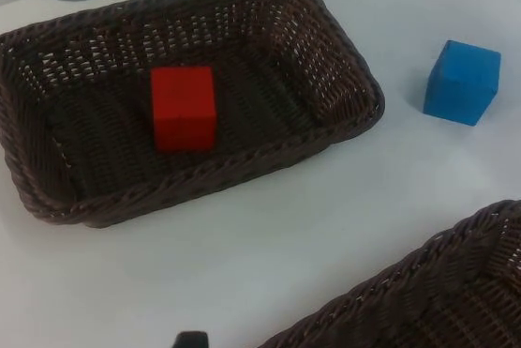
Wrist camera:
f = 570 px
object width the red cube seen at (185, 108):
2.0 in
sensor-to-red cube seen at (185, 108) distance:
17.6 in
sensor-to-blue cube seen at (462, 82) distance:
19.8 in
